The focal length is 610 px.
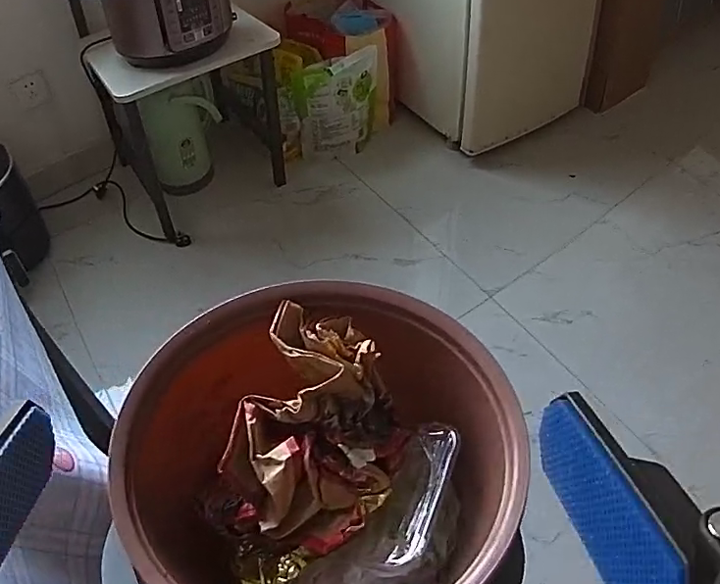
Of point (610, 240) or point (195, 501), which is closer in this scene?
point (195, 501)

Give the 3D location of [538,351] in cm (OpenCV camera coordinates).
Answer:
(36.9, 12.7, 121.5)

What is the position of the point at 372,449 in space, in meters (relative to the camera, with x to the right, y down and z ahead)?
(0.010, 0.107, 0.401)

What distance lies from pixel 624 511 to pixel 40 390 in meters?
0.408

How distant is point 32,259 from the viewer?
1353 mm

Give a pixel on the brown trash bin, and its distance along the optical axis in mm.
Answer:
[139, 516], 330 mm

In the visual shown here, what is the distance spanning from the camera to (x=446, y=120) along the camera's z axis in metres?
1.560

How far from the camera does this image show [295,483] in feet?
1.236

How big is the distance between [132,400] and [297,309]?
0.424 feet

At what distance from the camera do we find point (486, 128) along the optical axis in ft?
4.960

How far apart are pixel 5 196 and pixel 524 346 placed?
1201mm

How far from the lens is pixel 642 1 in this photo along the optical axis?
150.0cm

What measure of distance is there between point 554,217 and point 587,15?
57.2 centimetres

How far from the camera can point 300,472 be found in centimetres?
38.0

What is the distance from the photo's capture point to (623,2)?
1.456 meters

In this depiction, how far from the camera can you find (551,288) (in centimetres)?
131.5

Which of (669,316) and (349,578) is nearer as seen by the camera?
(349,578)

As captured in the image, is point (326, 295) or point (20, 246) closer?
point (326, 295)
